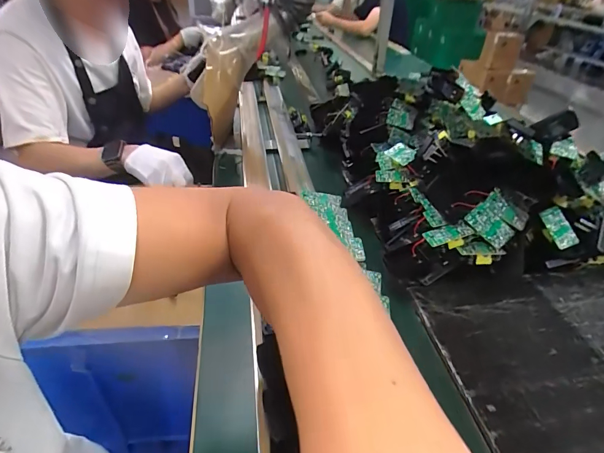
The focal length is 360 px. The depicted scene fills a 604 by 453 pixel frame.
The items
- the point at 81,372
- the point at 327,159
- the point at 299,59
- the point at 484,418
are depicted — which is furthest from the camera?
the point at 299,59

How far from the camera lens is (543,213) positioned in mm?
543

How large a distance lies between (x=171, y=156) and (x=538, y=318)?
63.8cm

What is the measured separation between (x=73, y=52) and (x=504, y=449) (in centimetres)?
94.0

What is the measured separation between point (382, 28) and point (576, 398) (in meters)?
1.307

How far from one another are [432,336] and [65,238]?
421mm

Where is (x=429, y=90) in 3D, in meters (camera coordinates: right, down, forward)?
(0.289, -0.307, 0.810)

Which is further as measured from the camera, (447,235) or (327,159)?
(327,159)

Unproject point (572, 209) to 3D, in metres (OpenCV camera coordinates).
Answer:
(0.426, -0.027, 0.565)

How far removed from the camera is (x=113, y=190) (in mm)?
206

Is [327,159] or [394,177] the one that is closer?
[394,177]

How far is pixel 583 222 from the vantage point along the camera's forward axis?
550mm

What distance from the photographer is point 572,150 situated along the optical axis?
0.568 metres

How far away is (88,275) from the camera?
0.602ft

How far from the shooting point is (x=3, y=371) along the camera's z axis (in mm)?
179

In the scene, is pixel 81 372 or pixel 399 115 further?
pixel 399 115

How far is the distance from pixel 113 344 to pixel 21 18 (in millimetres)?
625

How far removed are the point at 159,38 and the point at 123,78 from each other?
0.639 m

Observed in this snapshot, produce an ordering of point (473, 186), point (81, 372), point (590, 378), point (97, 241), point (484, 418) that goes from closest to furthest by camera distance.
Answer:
point (97, 241) → point (484, 418) → point (590, 378) → point (81, 372) → point (473, 186)

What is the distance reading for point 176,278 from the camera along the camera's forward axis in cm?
23.3

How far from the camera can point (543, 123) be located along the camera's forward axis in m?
0.595

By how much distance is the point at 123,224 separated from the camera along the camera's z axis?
19.3 cm

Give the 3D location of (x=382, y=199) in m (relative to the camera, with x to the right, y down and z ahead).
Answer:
(0.146, -0.049, 0.647)
